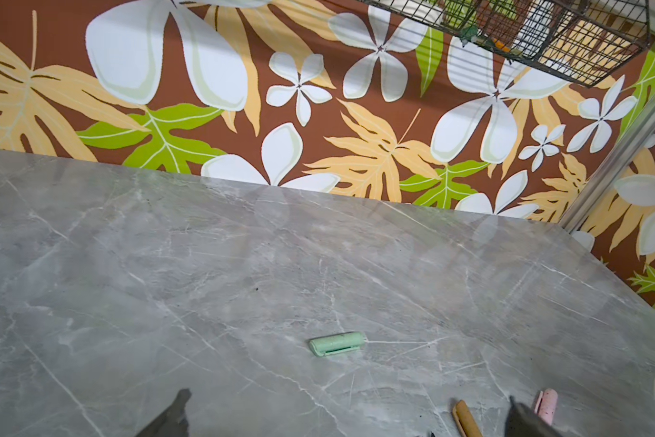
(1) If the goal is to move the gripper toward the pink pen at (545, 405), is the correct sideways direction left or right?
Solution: Right
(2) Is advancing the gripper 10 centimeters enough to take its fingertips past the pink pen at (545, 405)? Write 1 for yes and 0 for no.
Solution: 0
